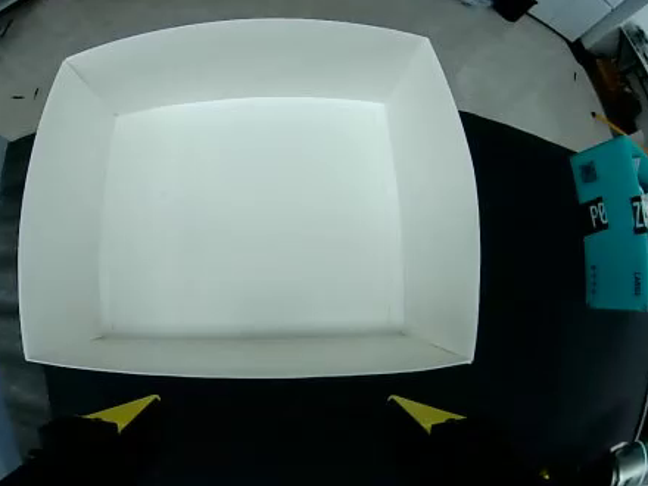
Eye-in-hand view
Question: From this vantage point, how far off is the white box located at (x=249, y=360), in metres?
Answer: 0.231 m

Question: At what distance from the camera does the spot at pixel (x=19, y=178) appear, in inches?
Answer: 11.6 in

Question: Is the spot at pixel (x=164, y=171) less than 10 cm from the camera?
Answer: no

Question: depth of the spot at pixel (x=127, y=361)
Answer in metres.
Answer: 0.200 m

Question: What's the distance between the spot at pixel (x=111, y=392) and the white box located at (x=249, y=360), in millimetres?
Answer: 227 mm

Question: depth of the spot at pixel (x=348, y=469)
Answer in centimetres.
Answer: 32.2 cm

